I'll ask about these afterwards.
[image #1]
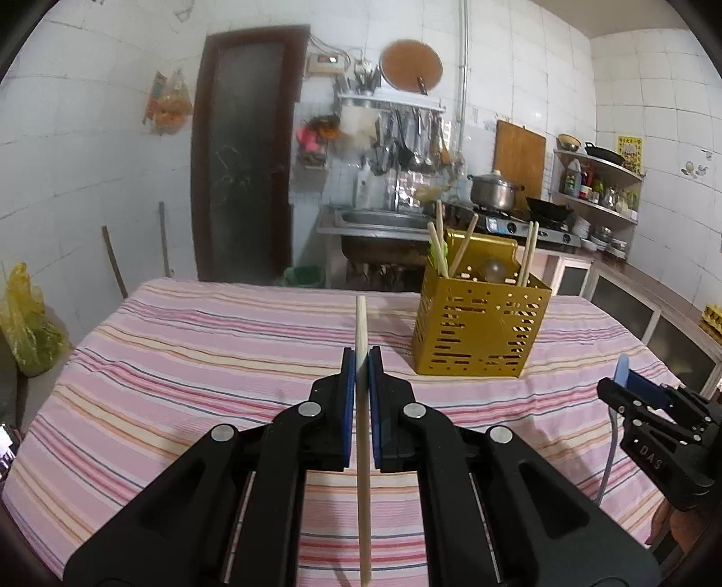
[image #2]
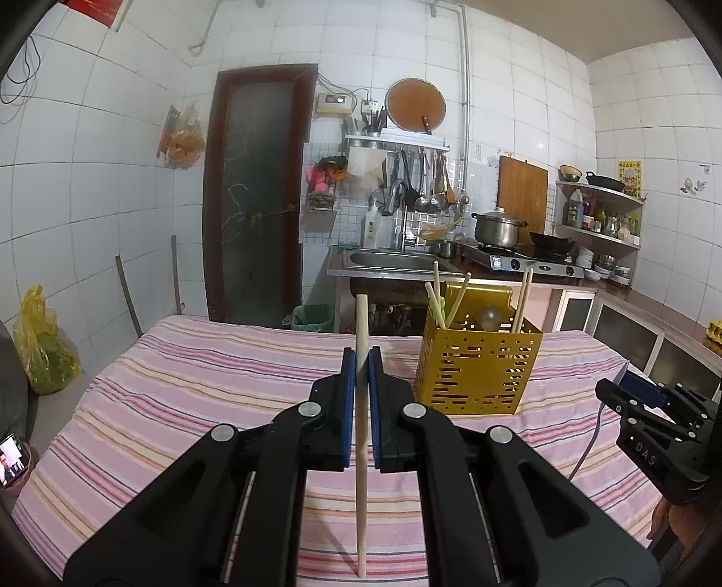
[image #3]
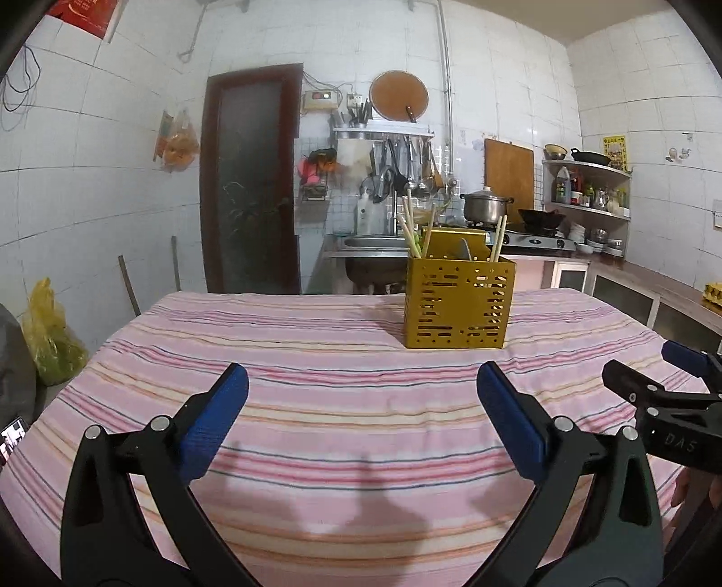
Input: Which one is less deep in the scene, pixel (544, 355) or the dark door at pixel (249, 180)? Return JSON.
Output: {"value": "pixel (544, 355)"}
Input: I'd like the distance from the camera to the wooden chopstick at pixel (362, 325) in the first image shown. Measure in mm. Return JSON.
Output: {"value_mm": 132}
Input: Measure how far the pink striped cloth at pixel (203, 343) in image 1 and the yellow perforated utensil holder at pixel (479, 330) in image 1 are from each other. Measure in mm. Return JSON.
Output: {"value_mm": 346}
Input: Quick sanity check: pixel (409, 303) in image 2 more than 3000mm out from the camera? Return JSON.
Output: {"value": false}
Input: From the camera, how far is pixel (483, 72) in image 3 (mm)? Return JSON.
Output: {"value_mm": 1387}
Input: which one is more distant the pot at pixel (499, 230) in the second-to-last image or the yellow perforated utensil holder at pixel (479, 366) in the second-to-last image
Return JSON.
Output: {"value": "pot"}
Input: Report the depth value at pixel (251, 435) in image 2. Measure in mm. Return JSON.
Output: {"value_mm": 69}
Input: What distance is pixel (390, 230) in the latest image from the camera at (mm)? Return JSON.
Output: {"value_mm": 1571}
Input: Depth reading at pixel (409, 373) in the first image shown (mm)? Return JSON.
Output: {"value_mm": 326}
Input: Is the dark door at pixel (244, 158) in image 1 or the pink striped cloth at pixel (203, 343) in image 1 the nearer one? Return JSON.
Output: {"value": "pink striped cloth"}
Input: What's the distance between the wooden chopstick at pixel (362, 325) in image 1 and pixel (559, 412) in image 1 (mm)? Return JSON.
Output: {"value_mm": 300}
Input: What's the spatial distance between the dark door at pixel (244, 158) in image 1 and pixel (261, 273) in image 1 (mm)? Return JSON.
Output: {"value_mm": 713}
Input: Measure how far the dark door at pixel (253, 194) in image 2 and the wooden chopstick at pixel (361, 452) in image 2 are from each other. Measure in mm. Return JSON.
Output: {"value_mm": 1649}
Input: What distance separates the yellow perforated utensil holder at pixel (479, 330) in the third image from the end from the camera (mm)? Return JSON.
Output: {"value_mm": 299}
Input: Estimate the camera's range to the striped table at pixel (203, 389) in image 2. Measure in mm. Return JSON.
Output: {"value_mm": 327}
